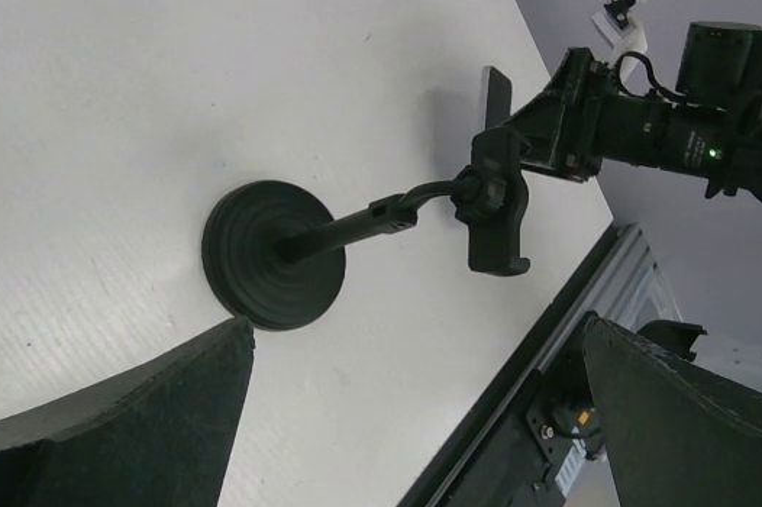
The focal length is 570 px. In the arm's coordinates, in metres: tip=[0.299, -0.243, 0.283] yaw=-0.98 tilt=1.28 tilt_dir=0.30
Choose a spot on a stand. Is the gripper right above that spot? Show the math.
Stand: at (273, 255)
Where the gripper would land: (105, 380)
Gap right in the image ≈ 0.093 m
Gap up in the image ≈ 0.093 m
Image right, in the arm's axes = (cos(yaw), sin(yaw)) = (cos(-0.98), sin(-0.98)) = (0.557, -0.830)
Image up, in the arm's axes = (-sin(yaw), cos(yaw)) = (0.830, 0.557)
Move = gap right × image right + gap up × image up = 0.093 × (0.557, -0.830) + 0.093 × (0.830, 0.557) = (0.129, -0.025) m
New position = tip + move = (0.299, -0.243) + (0.129, -0.025) = (0.428, -0.268) m
Distance to move = √(0.129² + (-0.025)²) = 0.131 m
Lined up (within 0.02 m)? 0.131 ≥ 0.02, so no
